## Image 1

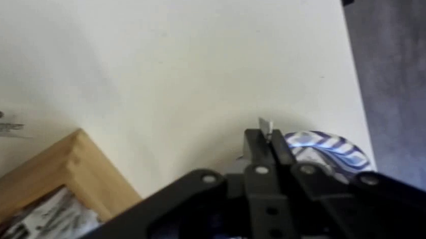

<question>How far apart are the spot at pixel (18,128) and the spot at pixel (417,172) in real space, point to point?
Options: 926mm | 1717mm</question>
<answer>1717mm</answer>
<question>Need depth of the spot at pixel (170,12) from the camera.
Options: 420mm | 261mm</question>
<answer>261mm</answer>
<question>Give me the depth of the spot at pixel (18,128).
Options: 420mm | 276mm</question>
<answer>276mm</answer>
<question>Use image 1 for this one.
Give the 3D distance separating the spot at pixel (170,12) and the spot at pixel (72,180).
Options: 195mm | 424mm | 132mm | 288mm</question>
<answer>132mm</answer>
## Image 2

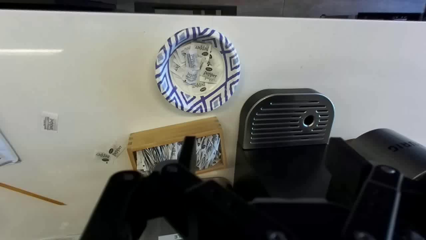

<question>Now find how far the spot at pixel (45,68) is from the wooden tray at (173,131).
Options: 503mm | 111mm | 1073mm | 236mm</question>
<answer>236mm</answer>
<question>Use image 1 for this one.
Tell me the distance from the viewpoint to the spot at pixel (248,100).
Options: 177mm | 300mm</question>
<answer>300mm</answer>
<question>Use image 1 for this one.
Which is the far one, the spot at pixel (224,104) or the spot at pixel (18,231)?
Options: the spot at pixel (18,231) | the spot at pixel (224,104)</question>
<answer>the spot at pixel (224,104)</answer>
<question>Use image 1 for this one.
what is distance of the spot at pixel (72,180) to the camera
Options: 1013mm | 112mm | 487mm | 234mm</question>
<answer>234mm</answer>
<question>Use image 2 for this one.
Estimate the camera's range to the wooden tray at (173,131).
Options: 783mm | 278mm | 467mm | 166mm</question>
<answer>467mm</answer>
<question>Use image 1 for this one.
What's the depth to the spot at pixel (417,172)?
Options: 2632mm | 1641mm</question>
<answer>1641mm</answer>
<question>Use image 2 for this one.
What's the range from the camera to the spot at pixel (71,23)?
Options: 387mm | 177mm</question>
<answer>387mm</answer>
